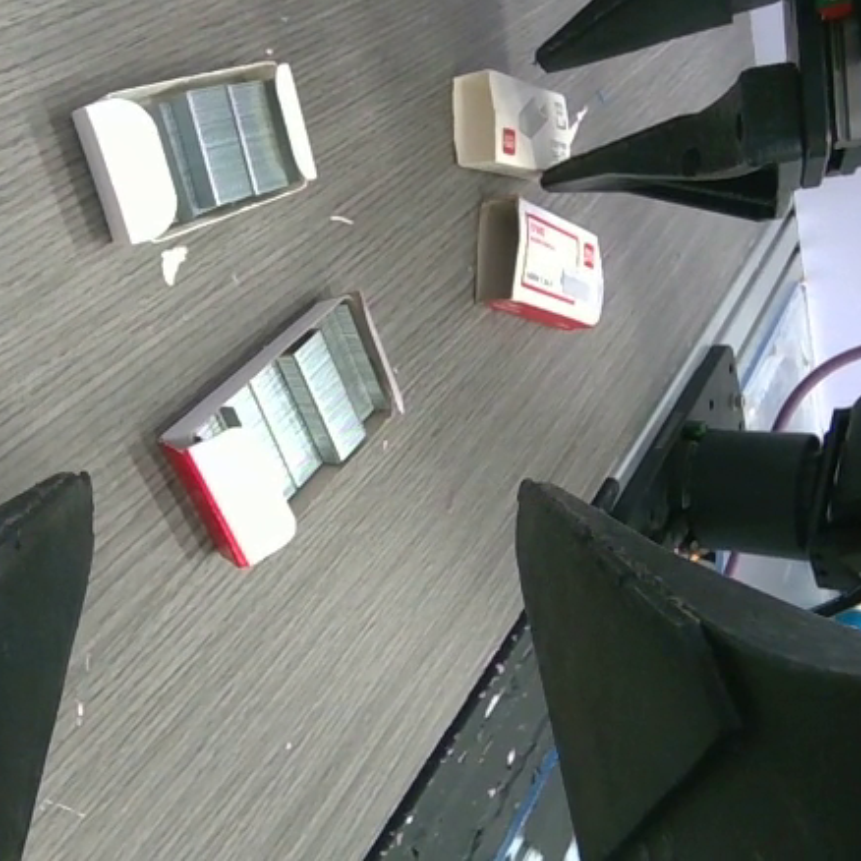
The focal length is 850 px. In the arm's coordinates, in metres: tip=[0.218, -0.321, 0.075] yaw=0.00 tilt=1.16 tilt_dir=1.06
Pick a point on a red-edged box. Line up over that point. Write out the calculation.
Red-edged box: pixel (250, 478)
Where the gripper would land: (99, 484)
Offset right in the picture ≈ 0.029 m
Offset up in the picture ≈ 0.001 m
Picture right, in the arm's axes = (cos(yaw), sin(yaw)) = (cos(0.00), sin(0.00)) = (1.000, 0.000)
Picture up, in the arm's axes = (-sin(yaw), cos(yaw)) = (0.000, 1.000)
Move = offset right × picture right + offset up × picture up = 0.029 × (1.000, 0.000) + 0.001 × (0.000, 1.000) = (0.029, 0.001) m
Target = tip + move = (0.218, -0.321) + (0.029, 0.001) = (0.247, -0.320) m
Distance to move = √(0.029² + 0.001²) = 0.029 m
Lined up before moving (within 0.02 m)? 0.029 ≥ 0.02, so no
